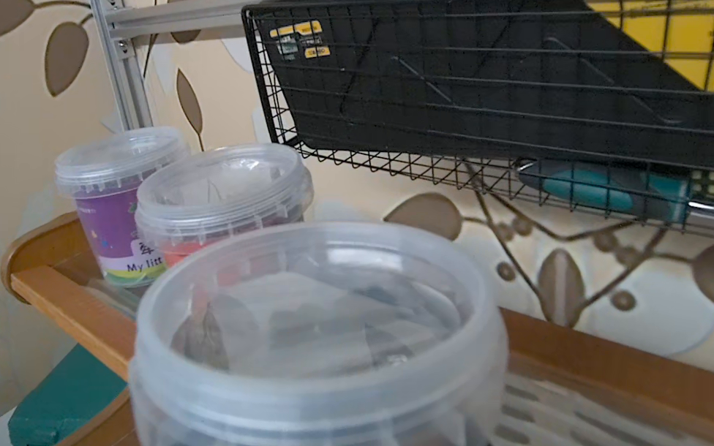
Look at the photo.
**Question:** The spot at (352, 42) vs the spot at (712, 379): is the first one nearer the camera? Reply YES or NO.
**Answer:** NO

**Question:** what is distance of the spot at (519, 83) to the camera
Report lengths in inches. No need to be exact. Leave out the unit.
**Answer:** 8

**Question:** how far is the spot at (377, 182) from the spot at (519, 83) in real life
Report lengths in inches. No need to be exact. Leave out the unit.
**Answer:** 12

